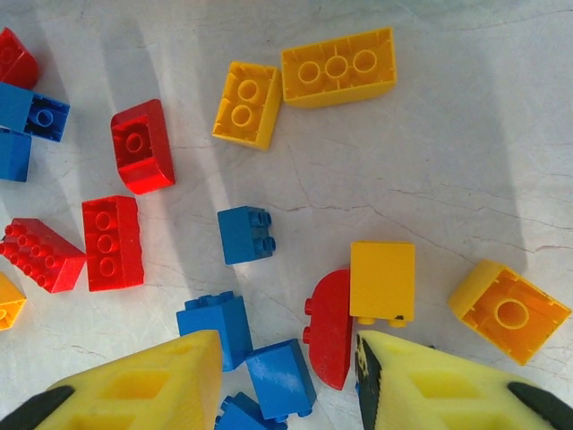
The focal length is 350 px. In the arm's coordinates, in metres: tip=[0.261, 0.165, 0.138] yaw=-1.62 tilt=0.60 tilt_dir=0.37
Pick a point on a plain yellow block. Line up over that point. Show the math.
Plain yellow block: pixel (383, 283)
Where the gripper would land: (336, 297)
Error right in the image ≈ 0.024 m
Error up in the image ≈ 0.008 m
Image right, in the arm's axes = (cos(yaw), sin(yaw)) = (cos(-1.62), sin(-1.62)) = (-0.049, -0.999)
Image up, in the arm's axes = (-sin(yaw), cos(yaw)) = (0.999, -0.049)
Move = error right · image right + error up · image up = 0.024 · (-0.049, -0.999) + 0.008 · (0.999, -0.049) = (0.007, -0.024) m
Target = tip + move = (0.261, 0.165) + (0.007, -0.024) = (0.268, 0.141) m
Length of the move = √(0.007² + (-0.024)²) = 0.025 m
Lined up before the move (within 0.02 m)? 0.025 ≥ 0.02, so no
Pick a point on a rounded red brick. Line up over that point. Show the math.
Rounded red brick: pixel (329, 326)
Where the gripper would land: (336, 297)
Error right in the image ≈ -0.004 m
Error up in the image ≈ -0.015 m
Image right, in the arm's axes = (cos(yaw), sin(yaw)) = (cos(-1.62), sin(-1.62)) = (-0.049, -0.999)
Image up, in the arm's axes = (-sin(yaw), cos(yaw)) = (0.999, -0.049)
Move = error right · image right + error up · image up = -0.004 · (-0.049, -0.999) + (-0.015) · (0.999, -0.049) = (-0.015, 0.005) m
Target = tip + move = (0.261, 0.165) + (-0.015, 0.005) = (0.246, 0.170) m
Length of the move = √((-0.015)² + 0.005²) = 0.016 m
Lined up before the move (within 0.02 m)? 0.016 < 0.02, so yes
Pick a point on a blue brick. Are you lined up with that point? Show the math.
Blue brick: pixel (283, 376)
Where the gripper would land: (336, 297)
Error right in the image ≈ -0.036 m
Error up in the image ≈ -0.050 m
Image right, in the arm's axes = (cos(yaw), sin(yaw)) = (cos(-1.62), sin(-1.62)) = (-0.049, -0.999)
Image up, in the arm's axes = (-sin(yaw), cos(yaw)) = (0.999, -0.049)
Move = error right · image right + error up · image up = -0.036 · (-0.049, -0.999) + (-0.050) · (0.999, -0.049) = (-0.048, 0.038) m
Target = tip + move = (0.261, 0.165) + (-0.048, 0.038) = (0.213, 0.203) m
Length of the move = √((-0.048)² + 0.038²) = 0.061 m
Lined up (within 0.02 m)? 0.061 ≥ 0.02, so no
